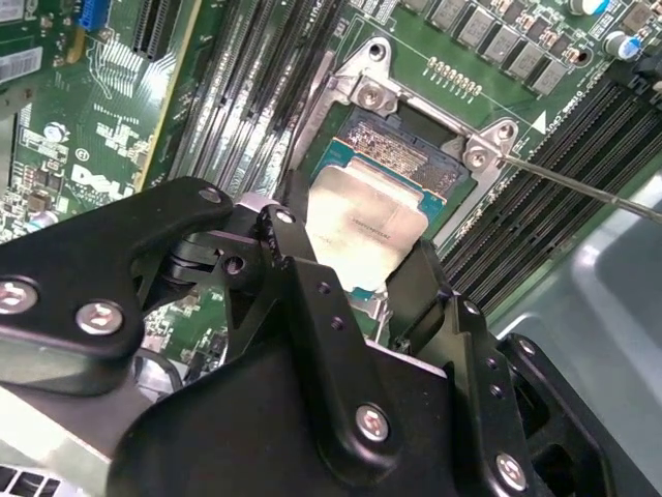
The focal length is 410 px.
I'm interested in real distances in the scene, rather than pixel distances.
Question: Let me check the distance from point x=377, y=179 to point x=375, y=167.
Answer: Around 8 mm.

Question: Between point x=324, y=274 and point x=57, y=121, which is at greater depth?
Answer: Looks like point x=57, y=121.

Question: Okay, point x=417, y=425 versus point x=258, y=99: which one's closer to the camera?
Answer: I'd say point x=417, y=425.

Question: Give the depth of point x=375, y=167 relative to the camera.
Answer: Point x=375, y=167 sits about 146 mm away.

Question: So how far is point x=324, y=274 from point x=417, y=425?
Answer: roughly 35 mm

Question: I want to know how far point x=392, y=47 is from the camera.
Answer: It's 138 mm away.

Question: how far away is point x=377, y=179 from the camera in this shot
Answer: It's 140 mm away.

